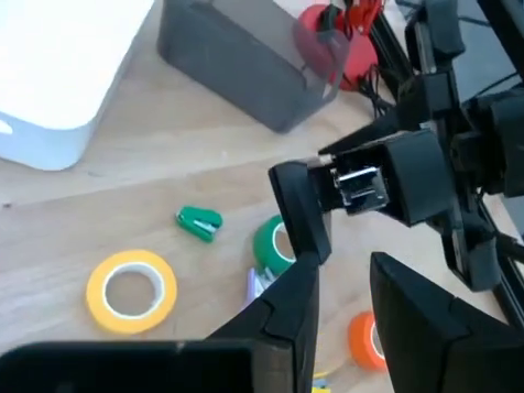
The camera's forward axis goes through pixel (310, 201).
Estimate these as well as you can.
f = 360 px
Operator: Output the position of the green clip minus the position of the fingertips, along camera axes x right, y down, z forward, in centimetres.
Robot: (-10.9, -0.2, 21.4)
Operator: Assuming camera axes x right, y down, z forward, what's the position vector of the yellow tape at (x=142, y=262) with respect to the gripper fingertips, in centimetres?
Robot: (-14.0, 2.8, 16.6)
